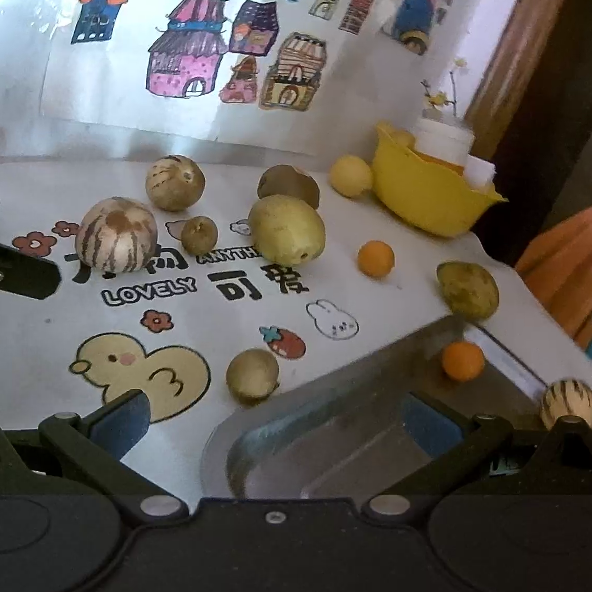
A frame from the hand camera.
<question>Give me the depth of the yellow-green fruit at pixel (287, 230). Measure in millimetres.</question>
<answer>It's roughly 282 mm from the lens.</answer>
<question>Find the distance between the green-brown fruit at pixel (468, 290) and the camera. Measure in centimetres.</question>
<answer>34.0 cm or so.</answer>
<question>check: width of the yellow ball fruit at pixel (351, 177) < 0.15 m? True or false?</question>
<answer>True.</answer>
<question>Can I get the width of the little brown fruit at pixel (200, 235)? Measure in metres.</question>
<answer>Probably around 0.027 m.</answer>
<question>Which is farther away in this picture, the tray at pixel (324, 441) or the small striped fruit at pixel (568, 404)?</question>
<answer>The small striped fruit is more distant.</answer>
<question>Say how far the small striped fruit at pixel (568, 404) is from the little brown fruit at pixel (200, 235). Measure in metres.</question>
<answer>Roughly 0.309 m.</answer>
